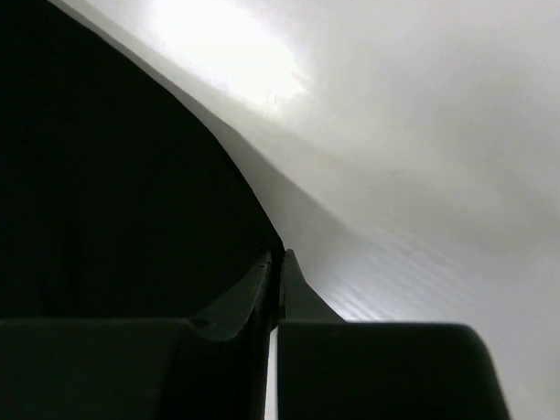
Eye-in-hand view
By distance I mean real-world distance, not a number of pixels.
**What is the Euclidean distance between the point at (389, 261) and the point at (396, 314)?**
approximately 32 millimetres

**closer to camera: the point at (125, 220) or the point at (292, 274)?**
the point at (292, 274)

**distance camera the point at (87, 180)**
approximately 189 millimetres

